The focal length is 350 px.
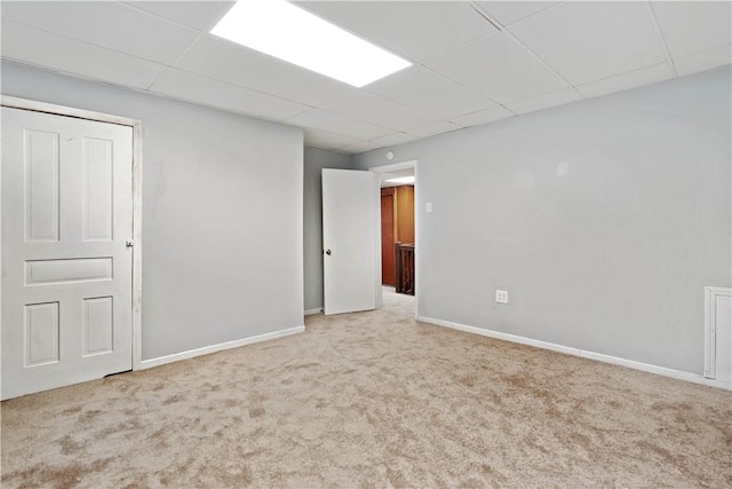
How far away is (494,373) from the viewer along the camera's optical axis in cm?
290

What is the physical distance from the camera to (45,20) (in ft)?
6.40

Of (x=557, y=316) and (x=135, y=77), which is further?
(x=557, y=316)

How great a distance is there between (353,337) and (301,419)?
1.73 metres

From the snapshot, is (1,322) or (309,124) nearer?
(1,322)

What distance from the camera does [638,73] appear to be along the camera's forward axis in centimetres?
264

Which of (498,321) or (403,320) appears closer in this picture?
(498,321)

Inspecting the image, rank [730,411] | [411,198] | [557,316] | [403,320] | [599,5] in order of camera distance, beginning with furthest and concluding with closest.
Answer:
1. [411,198]
2. [403,320]
3. [557,316]
4. [730,411]
5. [599,5]

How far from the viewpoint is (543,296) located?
11.6ft

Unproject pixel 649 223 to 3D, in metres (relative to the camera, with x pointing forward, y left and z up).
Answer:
(2.89, -2.31, 0.17)

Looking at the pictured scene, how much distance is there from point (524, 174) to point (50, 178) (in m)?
4.08

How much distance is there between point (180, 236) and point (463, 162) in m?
3.10

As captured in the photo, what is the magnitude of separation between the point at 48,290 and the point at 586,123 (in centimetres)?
459

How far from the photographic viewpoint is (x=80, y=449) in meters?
1.90

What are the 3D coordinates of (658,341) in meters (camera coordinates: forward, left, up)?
(2.86, -2.37, -0.79)

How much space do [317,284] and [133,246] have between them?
2.52 metres

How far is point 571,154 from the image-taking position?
330 cm

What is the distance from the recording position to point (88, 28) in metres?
2.03

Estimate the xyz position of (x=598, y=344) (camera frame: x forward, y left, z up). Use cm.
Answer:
(317, -209, -89)

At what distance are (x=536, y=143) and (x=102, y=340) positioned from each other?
14.0 feet

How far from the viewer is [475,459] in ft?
5.93

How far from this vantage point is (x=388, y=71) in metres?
2.62

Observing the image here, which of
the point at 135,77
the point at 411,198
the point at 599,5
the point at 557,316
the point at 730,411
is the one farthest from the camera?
the point at 411,198
